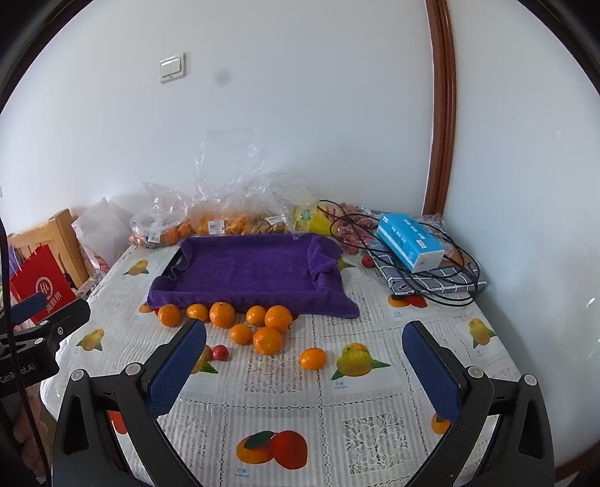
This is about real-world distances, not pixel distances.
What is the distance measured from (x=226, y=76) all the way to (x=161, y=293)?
57.2 centimetres

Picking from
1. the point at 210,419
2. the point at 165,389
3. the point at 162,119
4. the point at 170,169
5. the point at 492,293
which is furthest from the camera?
the point at 170,169

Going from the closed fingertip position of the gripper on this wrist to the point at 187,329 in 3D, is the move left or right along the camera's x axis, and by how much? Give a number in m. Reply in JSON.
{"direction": "left", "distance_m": 0.055}

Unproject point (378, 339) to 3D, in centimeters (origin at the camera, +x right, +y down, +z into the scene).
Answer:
(11.5, 13.3, 33.2)

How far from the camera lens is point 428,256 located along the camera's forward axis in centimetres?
42.7

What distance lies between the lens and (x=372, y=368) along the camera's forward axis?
0.948ft

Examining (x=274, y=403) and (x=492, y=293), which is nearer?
(x=274, y=403)

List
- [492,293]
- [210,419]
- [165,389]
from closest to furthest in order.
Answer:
[165,389]
[210,419]
[492,293]

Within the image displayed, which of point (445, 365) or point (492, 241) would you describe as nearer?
point (445, 365)

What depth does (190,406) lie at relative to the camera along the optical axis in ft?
0.752

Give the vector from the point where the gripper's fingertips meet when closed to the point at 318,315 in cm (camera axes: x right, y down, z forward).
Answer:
(2.1, 6.5, 25.0)

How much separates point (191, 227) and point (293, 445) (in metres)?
0.592

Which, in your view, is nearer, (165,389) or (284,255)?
(165,389)

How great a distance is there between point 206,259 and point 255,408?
14.36 inches

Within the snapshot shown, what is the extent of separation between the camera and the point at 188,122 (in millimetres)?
530

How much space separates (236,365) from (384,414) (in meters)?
0.214

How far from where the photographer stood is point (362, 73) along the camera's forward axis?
1.555ft

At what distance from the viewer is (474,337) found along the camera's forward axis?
1.001ft

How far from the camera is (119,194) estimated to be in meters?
0.623

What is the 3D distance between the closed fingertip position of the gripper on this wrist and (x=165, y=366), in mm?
81

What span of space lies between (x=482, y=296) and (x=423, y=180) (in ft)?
1.326

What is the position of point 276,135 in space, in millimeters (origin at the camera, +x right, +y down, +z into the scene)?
(-80, -330, 576)

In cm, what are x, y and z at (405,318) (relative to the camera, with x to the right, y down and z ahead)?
(17.2, 10.9, 36.1)

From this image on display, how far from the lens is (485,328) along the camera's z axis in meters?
0.316

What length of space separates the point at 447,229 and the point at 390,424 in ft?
1.981

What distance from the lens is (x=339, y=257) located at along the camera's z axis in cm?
51.4

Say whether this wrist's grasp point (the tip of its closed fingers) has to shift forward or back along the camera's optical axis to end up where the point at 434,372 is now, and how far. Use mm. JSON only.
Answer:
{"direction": "back", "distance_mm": 56}
